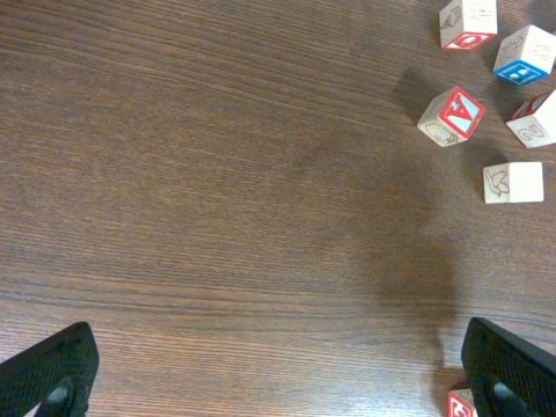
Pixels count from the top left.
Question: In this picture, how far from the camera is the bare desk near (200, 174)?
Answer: Roughly 273 millimetres.

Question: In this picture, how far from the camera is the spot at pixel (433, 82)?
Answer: Roughly 308 millimetres.

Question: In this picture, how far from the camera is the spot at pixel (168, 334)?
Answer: Roughly 265 millimetres.

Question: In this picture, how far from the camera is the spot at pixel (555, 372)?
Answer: Roughly 67 millimetres.

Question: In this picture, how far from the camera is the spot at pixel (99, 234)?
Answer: Roughly 260 millimetres.

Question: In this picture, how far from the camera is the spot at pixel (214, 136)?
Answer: Roughly 276 millimetres.

